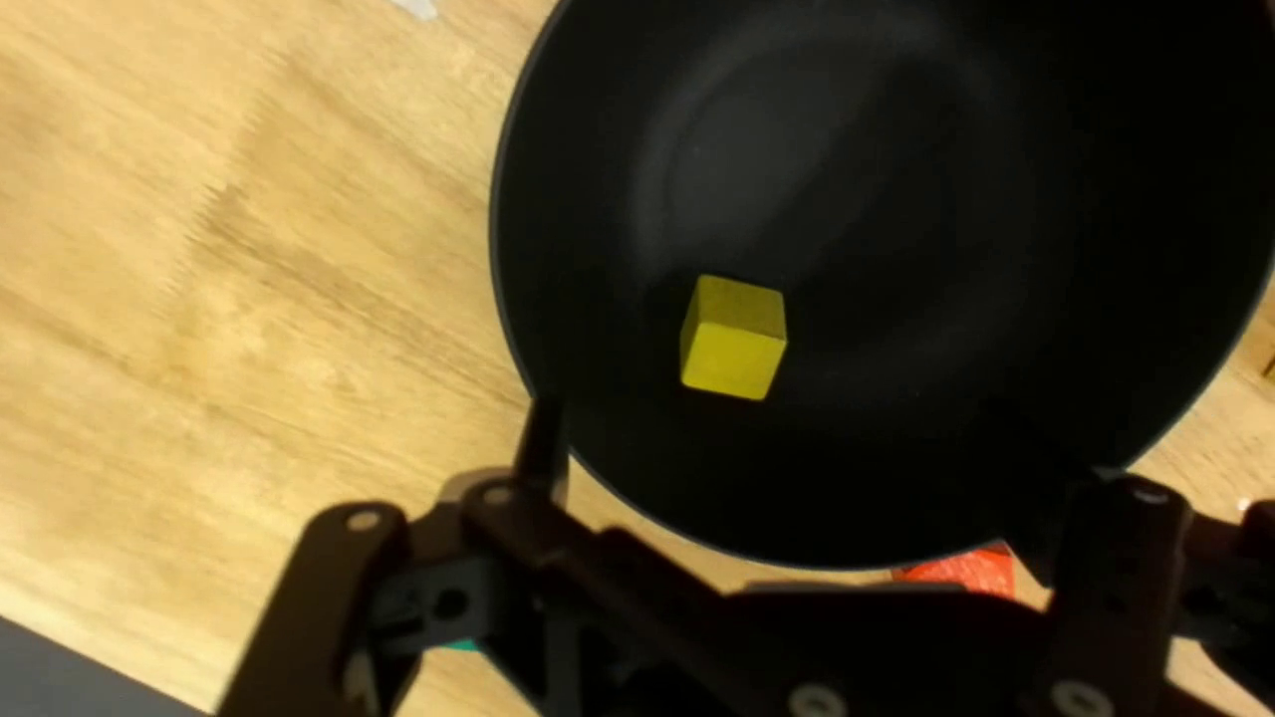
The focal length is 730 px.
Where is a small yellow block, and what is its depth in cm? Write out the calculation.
Position in the image: (732, 330)
Opposite edges: (721, 392), (746, 284)
Apparent size = √((746 - 721)² + (392 - 284)²) = 111 px
Physical size ≈ 3.4 cm
Depth = focal length · physical size / apparent size = 730 · 3.4 / 111 = 22.4 cm
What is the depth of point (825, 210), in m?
0.221
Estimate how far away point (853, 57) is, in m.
0.203
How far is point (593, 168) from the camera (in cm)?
19.8
